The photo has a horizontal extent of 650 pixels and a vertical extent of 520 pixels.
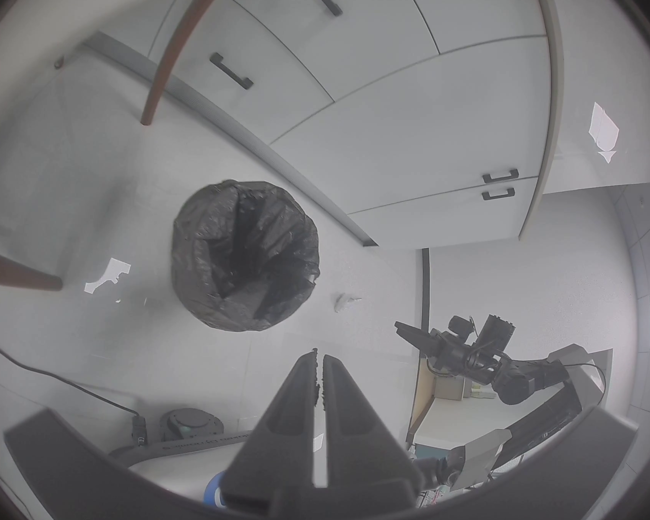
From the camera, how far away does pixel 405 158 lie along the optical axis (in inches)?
17.65

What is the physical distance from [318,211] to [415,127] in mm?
508

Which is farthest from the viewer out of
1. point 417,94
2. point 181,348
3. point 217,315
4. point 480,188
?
point 480,188

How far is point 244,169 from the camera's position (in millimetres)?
531

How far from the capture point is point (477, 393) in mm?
2760

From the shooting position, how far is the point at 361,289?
1.041 metres

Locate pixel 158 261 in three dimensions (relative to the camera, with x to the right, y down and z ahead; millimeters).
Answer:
(-354, 4, 343)

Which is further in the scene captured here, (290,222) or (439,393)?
(439,393)

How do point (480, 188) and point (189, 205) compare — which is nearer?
point (189, 205)

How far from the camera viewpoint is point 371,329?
3.618ft

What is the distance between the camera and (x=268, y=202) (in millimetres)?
320

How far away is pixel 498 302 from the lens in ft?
5.897

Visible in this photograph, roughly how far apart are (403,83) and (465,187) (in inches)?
14.38

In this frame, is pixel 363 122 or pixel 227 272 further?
pixel 363 122

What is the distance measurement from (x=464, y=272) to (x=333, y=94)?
2537 mm

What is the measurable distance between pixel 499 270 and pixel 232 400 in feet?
8.867

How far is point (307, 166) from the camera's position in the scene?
53.7cm

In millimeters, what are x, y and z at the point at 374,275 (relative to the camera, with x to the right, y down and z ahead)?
(307, 93, 1203)

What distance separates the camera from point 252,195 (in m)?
0.290

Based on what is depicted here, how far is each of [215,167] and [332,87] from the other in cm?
35.6

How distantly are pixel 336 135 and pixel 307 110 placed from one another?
3.61 inches

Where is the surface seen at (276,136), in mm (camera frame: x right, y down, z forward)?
(-121, -311, 438)

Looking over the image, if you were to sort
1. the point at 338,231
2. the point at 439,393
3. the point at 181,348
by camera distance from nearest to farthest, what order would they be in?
1. the point at 181,348
2. the point at 338,231
3. the point at 439,393
